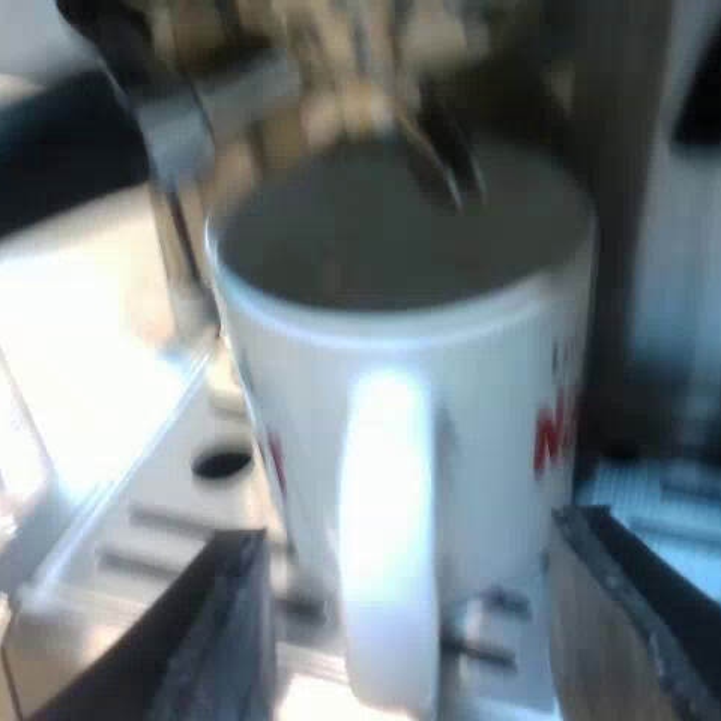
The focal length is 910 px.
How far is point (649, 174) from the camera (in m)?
0.220
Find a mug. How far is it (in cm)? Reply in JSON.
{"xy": [407, 329], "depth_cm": 17.4}
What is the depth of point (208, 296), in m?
0.272
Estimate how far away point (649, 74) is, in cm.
20.1
